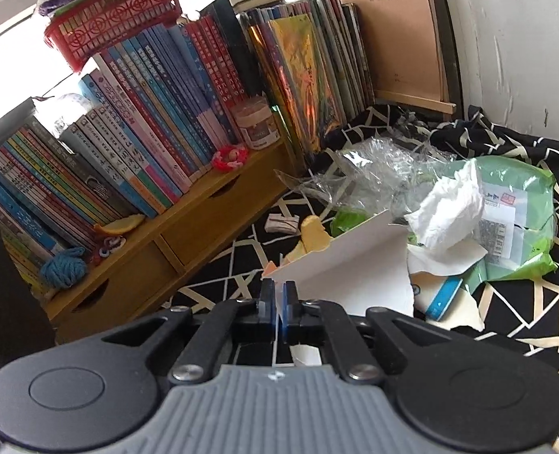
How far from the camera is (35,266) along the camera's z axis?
0.29 m

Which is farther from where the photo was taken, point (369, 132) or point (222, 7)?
point (369, 132)

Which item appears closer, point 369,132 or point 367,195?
point 367,195

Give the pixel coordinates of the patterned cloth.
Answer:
(543, 320)

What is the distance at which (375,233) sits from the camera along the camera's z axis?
9.19 inches

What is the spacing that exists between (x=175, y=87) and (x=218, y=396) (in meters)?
0.38

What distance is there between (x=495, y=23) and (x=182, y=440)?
47.7 cm

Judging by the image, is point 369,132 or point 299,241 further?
point 369,132

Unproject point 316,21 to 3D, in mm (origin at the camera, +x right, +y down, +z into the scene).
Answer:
(58, -317, 385)

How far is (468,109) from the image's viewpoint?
35.0cm

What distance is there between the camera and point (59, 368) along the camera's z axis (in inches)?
1.91

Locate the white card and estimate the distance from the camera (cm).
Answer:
[345, 271], 23.9 cm

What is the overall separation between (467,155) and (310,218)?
10.22 inches

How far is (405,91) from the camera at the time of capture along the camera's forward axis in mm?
428

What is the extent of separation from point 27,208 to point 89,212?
0.09m

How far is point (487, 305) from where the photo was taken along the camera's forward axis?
0.21 meters

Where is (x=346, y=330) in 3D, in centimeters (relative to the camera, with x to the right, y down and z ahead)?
(1.8, 2.8, 7.6)

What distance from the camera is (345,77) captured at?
0.44 metres

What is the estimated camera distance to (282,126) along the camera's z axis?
0.42 metres
